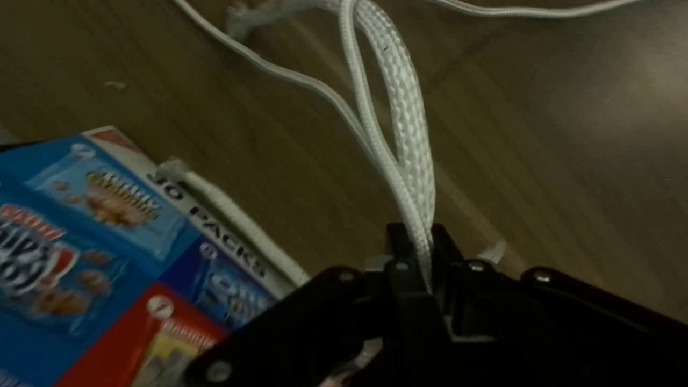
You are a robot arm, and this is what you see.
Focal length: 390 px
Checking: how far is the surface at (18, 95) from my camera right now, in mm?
About 342 mm

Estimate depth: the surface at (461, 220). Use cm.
About 34.8 cm

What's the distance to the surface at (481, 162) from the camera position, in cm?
About 33.0 cm

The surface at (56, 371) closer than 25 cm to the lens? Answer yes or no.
Yes

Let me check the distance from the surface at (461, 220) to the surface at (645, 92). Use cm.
About 16.8 cm

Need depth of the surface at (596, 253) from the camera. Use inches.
About 13.4 in

